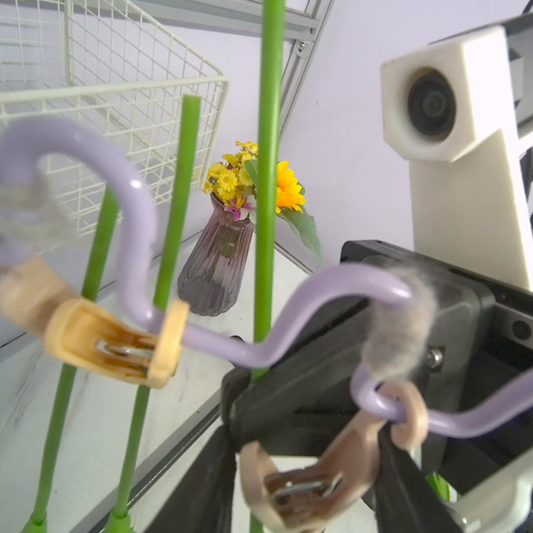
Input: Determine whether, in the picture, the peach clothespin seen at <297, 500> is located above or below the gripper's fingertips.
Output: The peach clothespin seen at <297, 500> appears below the gripper's fingertips in the picture.
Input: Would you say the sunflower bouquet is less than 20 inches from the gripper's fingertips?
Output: Yes
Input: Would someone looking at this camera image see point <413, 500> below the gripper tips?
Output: Yes.
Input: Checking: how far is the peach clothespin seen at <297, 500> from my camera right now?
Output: It's about 3.4 inches away.
